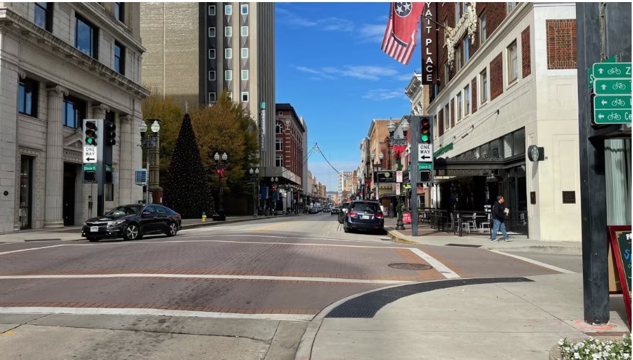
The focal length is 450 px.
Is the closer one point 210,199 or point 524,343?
point 524,343

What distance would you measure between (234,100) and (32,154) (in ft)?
150

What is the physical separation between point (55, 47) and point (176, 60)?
134ft

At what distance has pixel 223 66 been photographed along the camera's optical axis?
6856cm

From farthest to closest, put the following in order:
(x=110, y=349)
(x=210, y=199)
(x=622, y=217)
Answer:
1. (x=210, y=199)
2. (x=622, y=217)
3. (x=110, y=349)

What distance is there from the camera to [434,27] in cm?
3431

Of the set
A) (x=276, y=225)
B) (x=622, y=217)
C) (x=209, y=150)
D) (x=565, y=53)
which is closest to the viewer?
(x=622, y=217)

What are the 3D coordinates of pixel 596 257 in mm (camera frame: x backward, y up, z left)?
(-5523, -949, -3406)

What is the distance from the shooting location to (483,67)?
24.4 m

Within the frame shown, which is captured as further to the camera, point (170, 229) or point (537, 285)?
point (170, 229)

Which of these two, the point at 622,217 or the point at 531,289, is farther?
the point at 531,289

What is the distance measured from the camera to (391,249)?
15023 mm

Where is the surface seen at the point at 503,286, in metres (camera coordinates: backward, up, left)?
(-8.44, -1.97, -3.47)

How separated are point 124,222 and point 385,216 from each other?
41483 mm

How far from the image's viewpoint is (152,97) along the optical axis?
49.5m

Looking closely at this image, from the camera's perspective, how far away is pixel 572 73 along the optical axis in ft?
58.1

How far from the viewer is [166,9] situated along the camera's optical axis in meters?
64.9

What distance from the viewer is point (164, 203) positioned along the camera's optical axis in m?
37.8

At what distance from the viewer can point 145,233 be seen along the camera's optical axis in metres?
18.1

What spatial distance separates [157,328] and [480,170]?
21.5 metres

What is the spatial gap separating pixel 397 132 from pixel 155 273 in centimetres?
5739

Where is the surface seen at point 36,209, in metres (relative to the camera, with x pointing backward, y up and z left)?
(-24.23, -1.60, 14.94)

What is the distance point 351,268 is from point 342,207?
21675 mm
